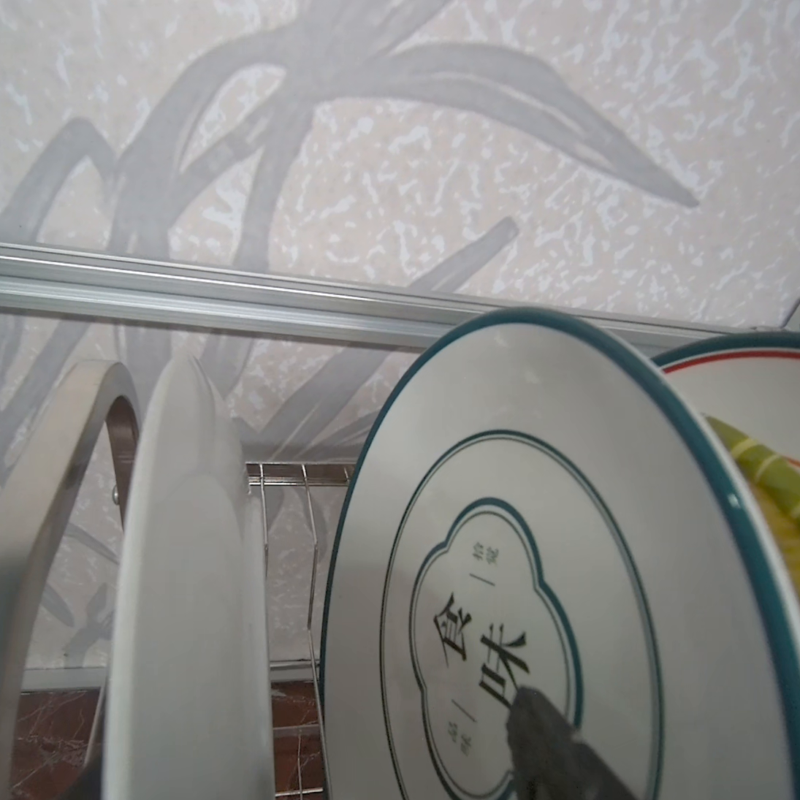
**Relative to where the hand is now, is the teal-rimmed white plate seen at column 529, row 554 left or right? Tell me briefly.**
From what I can see, right.

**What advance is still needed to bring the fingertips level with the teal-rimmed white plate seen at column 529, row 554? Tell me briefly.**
0.052 m along the approach axis.

